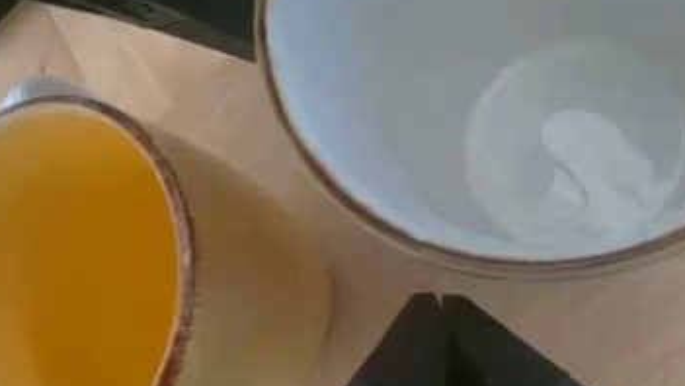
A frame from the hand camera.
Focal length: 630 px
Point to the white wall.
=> Not visible.
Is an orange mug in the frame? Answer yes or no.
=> Yes.
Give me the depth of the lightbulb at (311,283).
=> Lightbulb not found.
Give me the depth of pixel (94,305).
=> Approximately 168 mm.
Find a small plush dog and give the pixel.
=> No small plush dog in this image.
